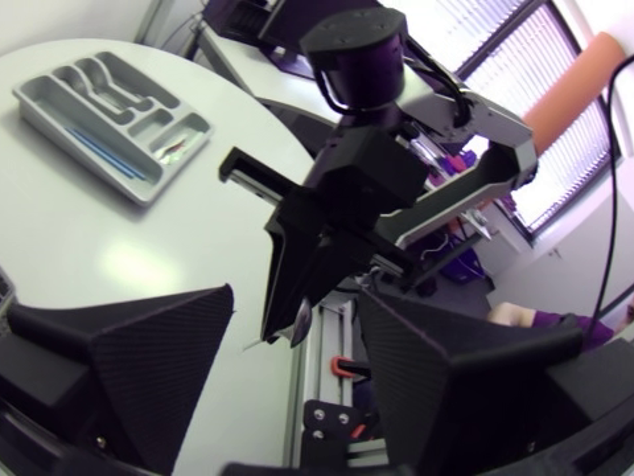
Query: Tell me how far into the scene the surface at (178, 90) sits, measured from the camera.
Result: Approx. 0.63 m.
Query: From where this photo was taken, how far away is the surface at (493, 242)?
Result: Approx. 2.93 m.
Query: Find the distance between the surface at (449, 13) and the camera.
Result: Approx. 1.70 m.
Query: How far back from the lens is the surface at (544, 82)?
Result: Approx. 1.84 m.
Query: How much further from the lens than the surface at (139, 171) is the surface at (309, 25)?
Result: Approx. 0.61 m.
Query: How far does the surface at (552, 177) lie from the point of view of this shot?
Result: Approx. 2.46 m.
Query: Compute the norm of the vector from the surface at (449, 13) to the surface at (552, 177).
Result: Approx. 2.04 m.
